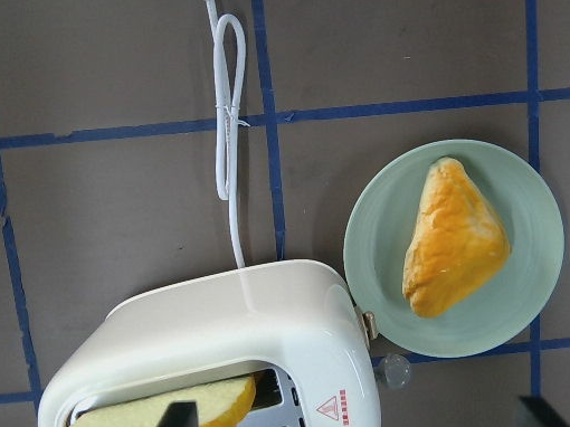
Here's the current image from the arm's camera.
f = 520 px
[request] How far is the spot at pixel <306, 0> from where the picture was taken? (in millimeters)
[reply] 448
[request] Looking at this photo, what's the depth of the spot at pixel <477, 264>? (in millimeters)
[reply] 435
[request] The spot at pixel <286, 293> vs the spot at pixel <161, 146>: is the first one nearer the camera? (Y/N)
[reply] Y
[request] From where this photo was taken, how far away is the spot at pixel <65, 318>? (in millimeters)
[reply] 498
[request] Camera-to-spot at pixel <405, 94> range? (in millimeters)
[reply] 458
